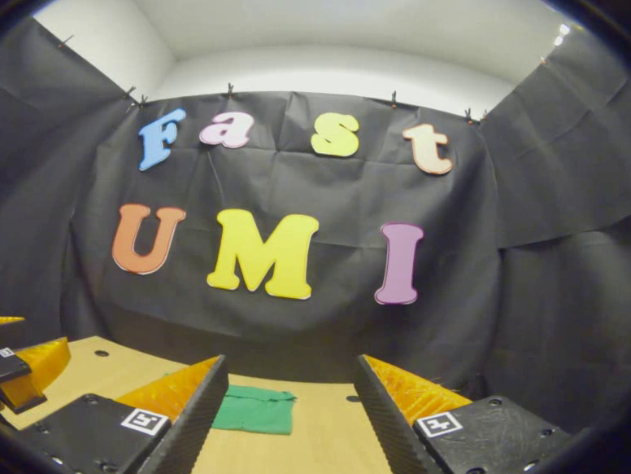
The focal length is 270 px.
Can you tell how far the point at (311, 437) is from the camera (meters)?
Looks like 0.442 meters.

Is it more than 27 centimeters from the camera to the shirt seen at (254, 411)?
Yep.

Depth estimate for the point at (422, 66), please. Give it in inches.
It's roughly 60.1 inches from the lens.

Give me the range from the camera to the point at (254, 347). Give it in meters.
0.766 meters.

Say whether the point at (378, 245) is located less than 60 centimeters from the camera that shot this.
Nope.

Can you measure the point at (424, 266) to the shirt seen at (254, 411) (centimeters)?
Straight line: 73.8 centimeters.

